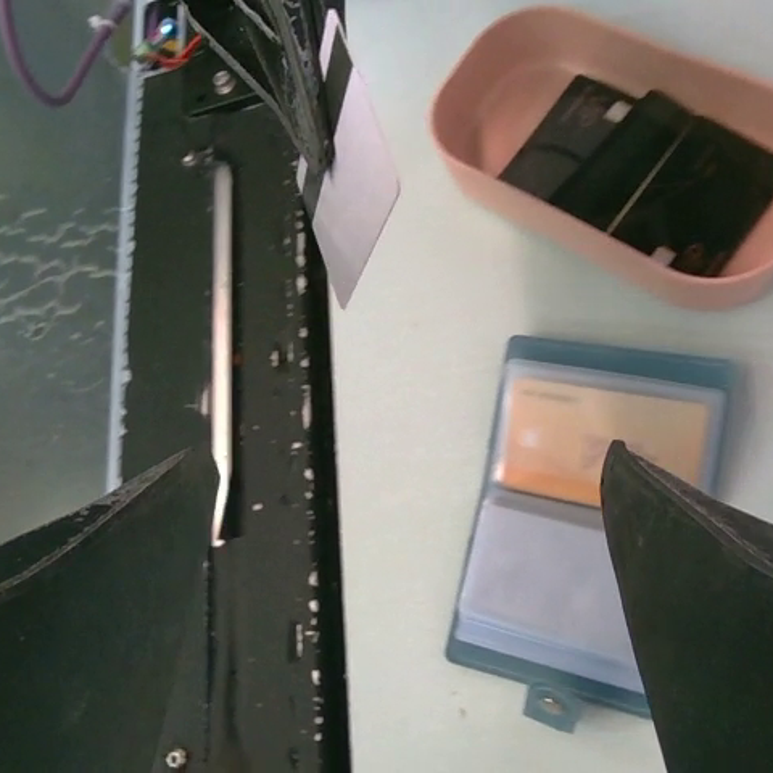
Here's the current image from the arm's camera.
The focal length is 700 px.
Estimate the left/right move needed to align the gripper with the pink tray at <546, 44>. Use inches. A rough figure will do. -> right: 3 inches
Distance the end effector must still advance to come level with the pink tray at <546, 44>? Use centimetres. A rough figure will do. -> 30 centimetres
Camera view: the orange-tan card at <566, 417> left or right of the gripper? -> right
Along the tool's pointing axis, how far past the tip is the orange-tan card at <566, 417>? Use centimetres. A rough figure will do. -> 11 centimetres
